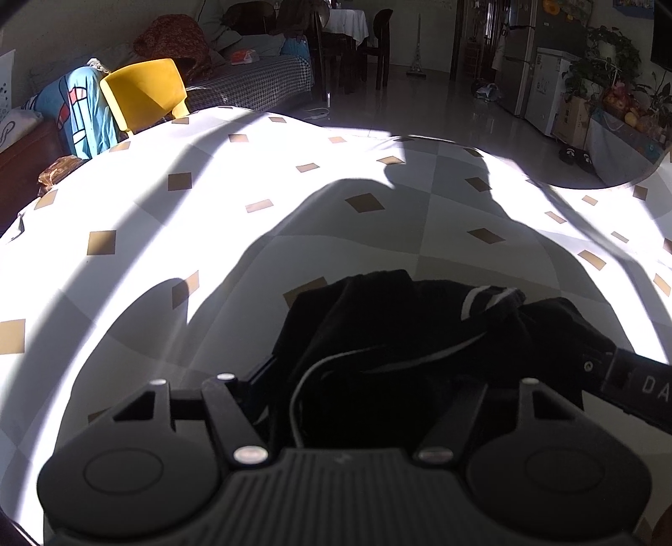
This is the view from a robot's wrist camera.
sensor-to-point at (467, 116) distance: 2.075 meters
the point at (145, 308) depth value: 0.320 meters
straight-line distance the point at (145, 308) to the point at (135, 85): 0.616 meters
real distance the point at (351, 268) to the point at (545, 401): 0.248 meters
camera depth of the point at (135, 85): 0.513 meters
camera-to-point at (351, 268) distance: 0.311 meters
